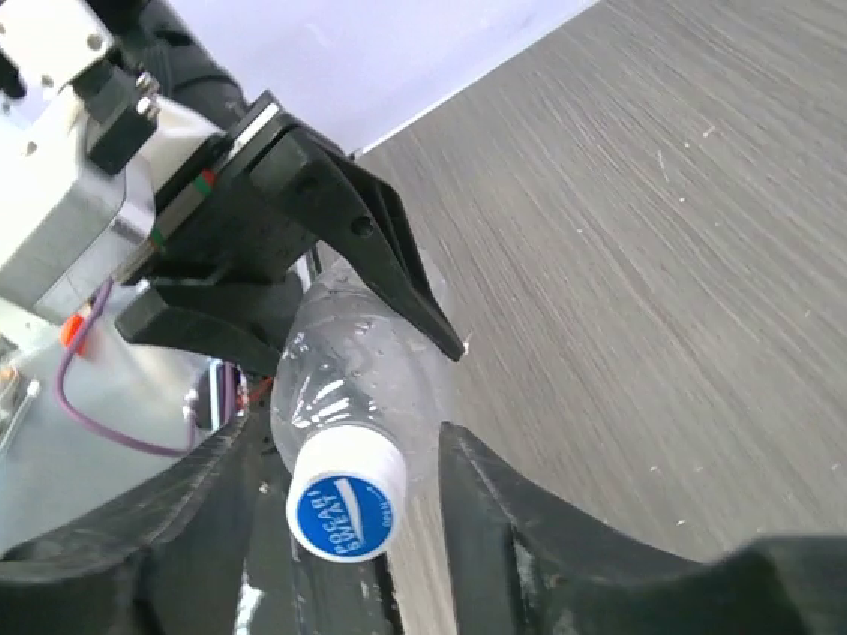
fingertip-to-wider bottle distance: 4.9 centimeters
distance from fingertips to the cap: 1.8 centimeters
